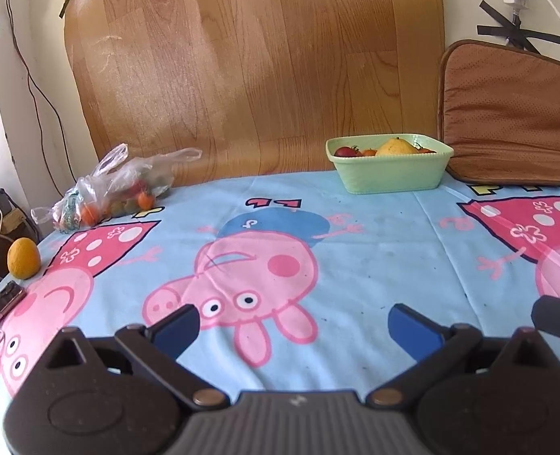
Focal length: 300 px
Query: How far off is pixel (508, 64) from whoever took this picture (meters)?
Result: 0.36 m
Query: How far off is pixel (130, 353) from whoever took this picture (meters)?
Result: 0.08 m
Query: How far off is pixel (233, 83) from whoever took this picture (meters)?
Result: 0.49 m
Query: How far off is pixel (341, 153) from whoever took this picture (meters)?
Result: 0.41 m
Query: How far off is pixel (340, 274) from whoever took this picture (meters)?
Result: 0.25 m
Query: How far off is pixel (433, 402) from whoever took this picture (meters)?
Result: 0.05 m
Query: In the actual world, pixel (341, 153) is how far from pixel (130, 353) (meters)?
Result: 0.39 m
